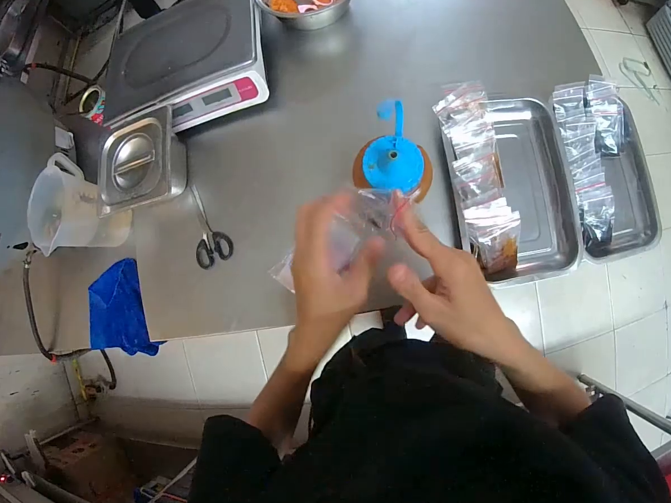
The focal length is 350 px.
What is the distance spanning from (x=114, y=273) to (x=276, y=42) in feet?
1.969

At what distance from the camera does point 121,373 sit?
1.463 m

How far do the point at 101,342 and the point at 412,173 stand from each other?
77.8 centimetres

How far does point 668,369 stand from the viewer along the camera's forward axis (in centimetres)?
109.0

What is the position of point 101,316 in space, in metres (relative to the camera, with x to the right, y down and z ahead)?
(-0.541, 0.152, 0.657)

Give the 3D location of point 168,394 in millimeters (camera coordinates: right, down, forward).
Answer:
(-848, 709, 1487)

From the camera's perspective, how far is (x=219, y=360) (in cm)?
144.6

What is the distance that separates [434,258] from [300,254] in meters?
0.112

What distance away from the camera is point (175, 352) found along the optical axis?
142.1 centimetres

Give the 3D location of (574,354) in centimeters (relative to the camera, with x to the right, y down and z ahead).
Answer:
(103.7, 47.2, 122.0)

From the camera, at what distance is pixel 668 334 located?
110.9 centimetres

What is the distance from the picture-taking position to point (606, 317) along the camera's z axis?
1192 millimetres

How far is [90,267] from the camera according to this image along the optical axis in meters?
0.735

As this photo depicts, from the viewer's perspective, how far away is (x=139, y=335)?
25.33 inches

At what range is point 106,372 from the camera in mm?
1464

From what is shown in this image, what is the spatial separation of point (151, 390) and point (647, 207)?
6.564 feet

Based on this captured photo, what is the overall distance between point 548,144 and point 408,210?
1.238 feet

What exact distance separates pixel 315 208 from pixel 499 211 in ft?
0.981
